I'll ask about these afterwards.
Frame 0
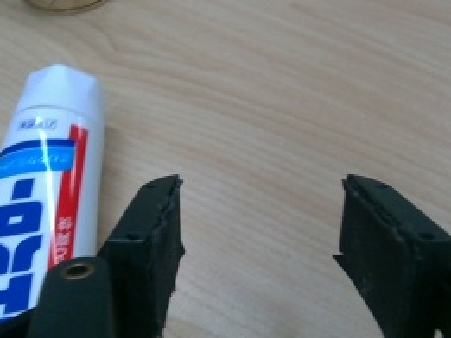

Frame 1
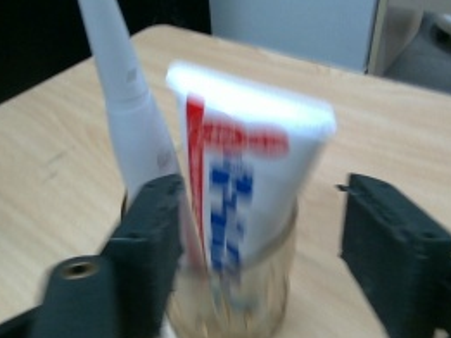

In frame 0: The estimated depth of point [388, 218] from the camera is 7.8 cm.
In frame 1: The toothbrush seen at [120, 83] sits 12.7 cm from the camera.
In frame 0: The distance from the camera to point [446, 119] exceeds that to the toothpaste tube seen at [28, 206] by 7.2 cm.
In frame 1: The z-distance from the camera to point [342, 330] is 21.3 cm.
